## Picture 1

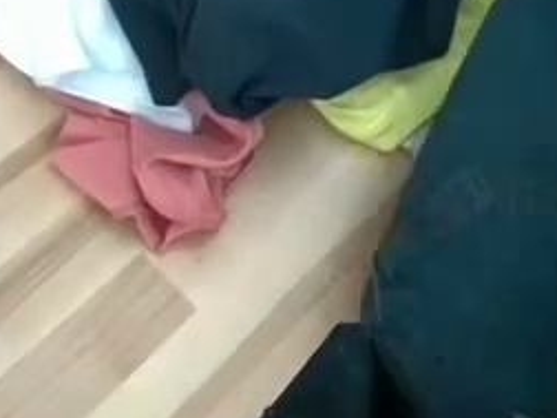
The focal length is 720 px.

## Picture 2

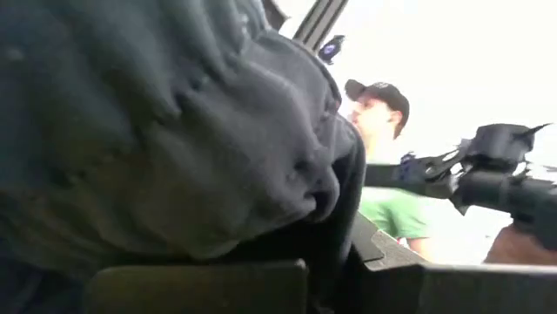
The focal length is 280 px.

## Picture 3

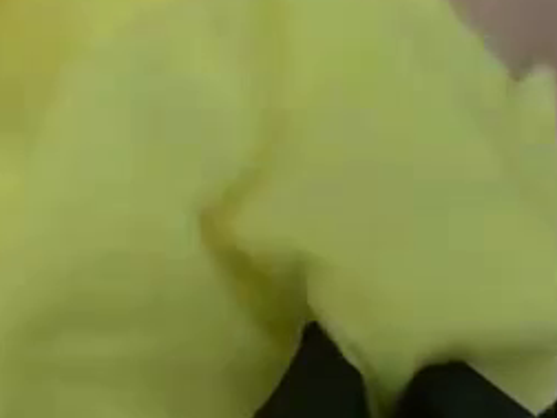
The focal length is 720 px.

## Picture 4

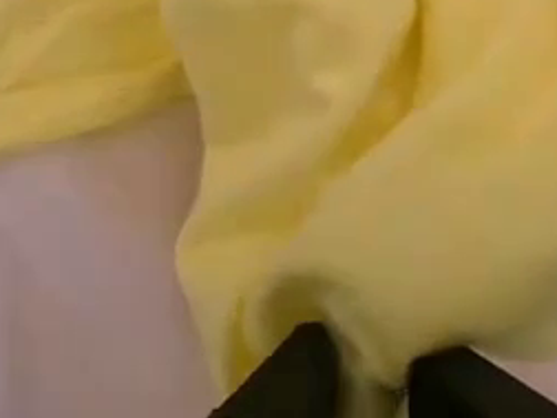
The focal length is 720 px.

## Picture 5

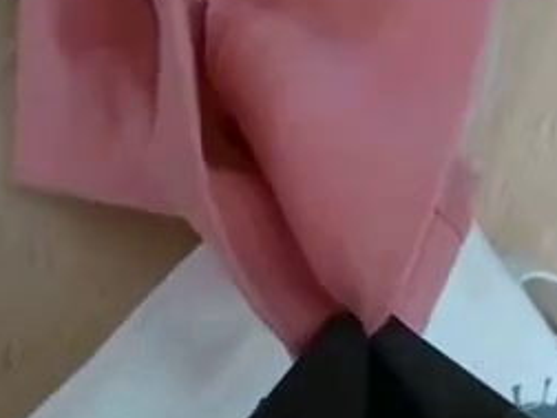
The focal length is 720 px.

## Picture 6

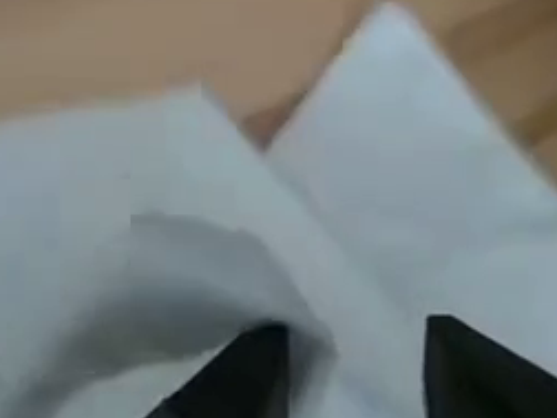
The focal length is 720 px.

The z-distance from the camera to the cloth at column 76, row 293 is one hundred seventy-two millimetres.
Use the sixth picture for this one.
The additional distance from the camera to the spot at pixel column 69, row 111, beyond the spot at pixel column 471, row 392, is one hundred five millimetres.
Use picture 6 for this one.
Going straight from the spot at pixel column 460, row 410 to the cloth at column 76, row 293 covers one hundred fifteen millimetres.
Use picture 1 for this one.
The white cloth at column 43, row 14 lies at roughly three hundred fifty millimetres from the camera.
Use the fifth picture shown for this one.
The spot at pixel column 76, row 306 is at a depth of one hundred fifty-five millimetres.
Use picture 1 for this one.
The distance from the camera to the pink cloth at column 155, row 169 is three hundred fifty-five millimetres.
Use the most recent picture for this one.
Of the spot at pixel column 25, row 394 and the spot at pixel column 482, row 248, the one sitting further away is the spot at pixel column 482, row 248.
